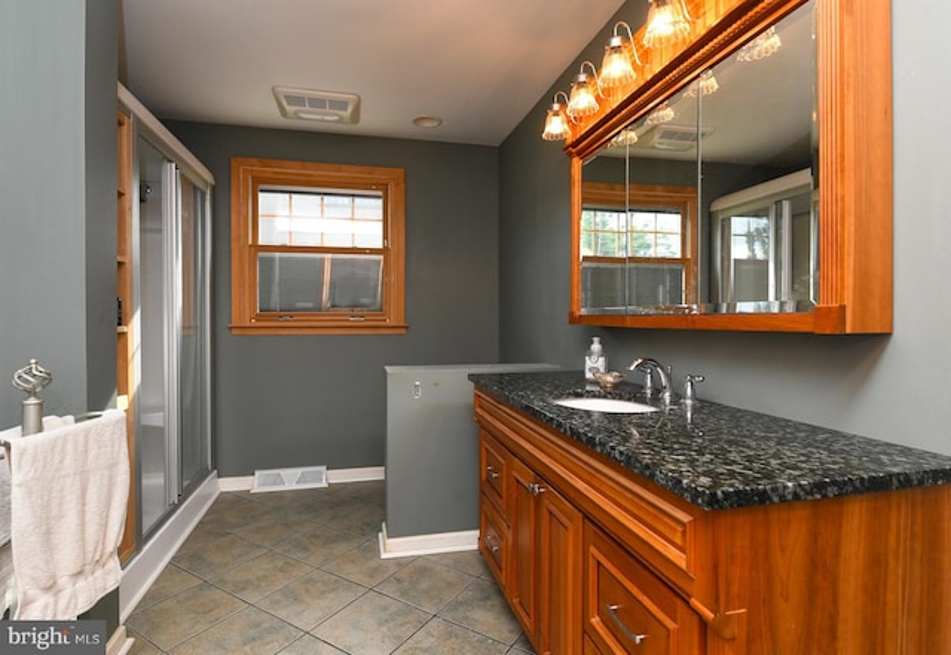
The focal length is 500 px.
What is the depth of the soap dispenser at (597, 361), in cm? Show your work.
Opposite edges: (595, 336), (595, 379)
Physical size ~ 19.1 cm
Apparent size = 379 - 336 = 43 px
Distance = focal length * physical size / apparent size = 500 * 19.1 / 43 = 222.1 cm
